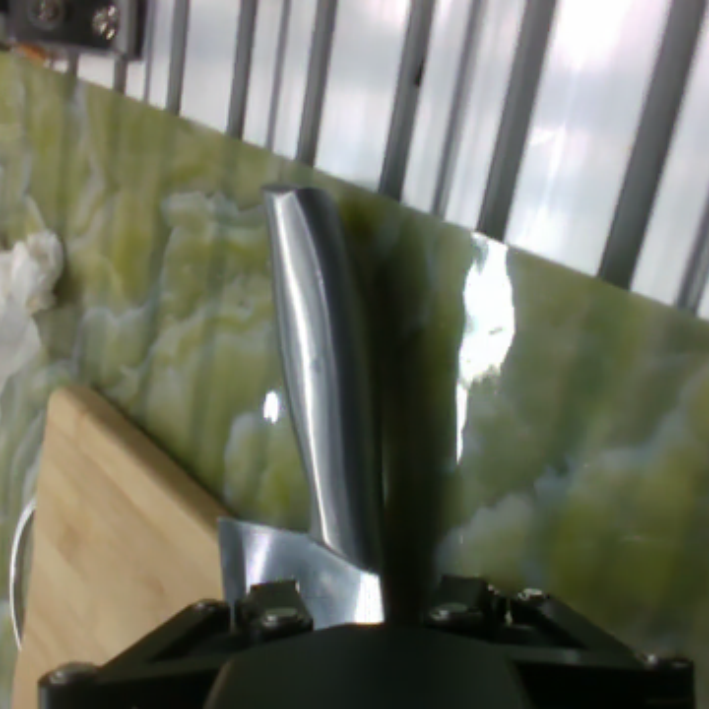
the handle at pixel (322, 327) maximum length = 11 cm
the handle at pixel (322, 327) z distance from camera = 26 cm
